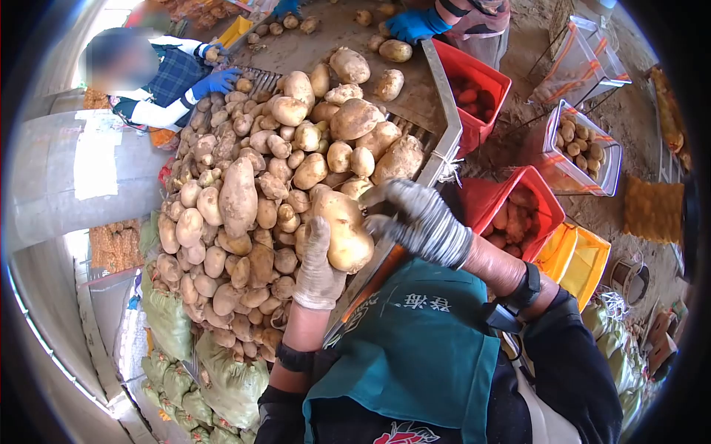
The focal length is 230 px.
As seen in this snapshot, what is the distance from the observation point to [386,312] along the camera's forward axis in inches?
11.86

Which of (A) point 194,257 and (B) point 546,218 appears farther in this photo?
(B) point 546,218

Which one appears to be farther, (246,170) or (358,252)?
(246,170)

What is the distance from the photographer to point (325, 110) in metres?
0.459

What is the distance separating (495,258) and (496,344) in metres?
0.105

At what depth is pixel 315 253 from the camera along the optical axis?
0.266 m

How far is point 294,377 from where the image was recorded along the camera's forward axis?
0.901 ft

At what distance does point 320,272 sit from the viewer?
10.85 inches

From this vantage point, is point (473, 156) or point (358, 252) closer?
point (358, 252)

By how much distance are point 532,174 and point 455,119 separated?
0.284 metres

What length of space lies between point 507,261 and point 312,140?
1.321ft

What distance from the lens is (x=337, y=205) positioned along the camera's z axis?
284mm

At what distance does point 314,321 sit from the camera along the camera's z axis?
29.6cm

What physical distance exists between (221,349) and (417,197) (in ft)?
2.662

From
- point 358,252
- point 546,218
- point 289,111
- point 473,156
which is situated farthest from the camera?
point 473,156

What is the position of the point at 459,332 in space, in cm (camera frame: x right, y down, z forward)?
(11.9, 11.6, 21.3)

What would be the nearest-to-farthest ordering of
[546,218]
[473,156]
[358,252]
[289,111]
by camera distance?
1. [358,252]
2. [289,111]
3. [546,218]
4. [473,156]

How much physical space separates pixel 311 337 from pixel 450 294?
0.718 ft

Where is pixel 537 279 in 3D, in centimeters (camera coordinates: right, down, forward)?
(23.8, 6.5, 21.4)

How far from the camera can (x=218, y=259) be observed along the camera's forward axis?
0.485 metres

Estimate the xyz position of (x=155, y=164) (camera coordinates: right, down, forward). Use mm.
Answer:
(-2067, -664, 1640)

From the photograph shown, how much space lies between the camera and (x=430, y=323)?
9.85 inches

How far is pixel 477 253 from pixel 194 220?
510 millimetres
